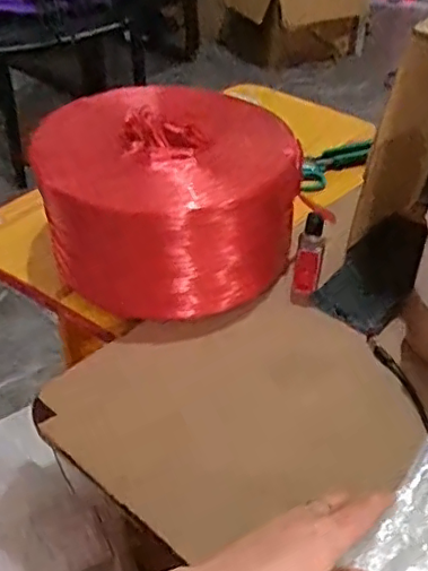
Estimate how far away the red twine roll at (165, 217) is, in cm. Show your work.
Opposite edges: (28, 159), (302, 159)
Real size ≈ 29.0 cm
Apparent size = 302 - 28 = 274 px
Focal length ≈ 650 px
Depth = focal length · real size / apparent size = 650 · 29.0 / 274 = 68.8 cm
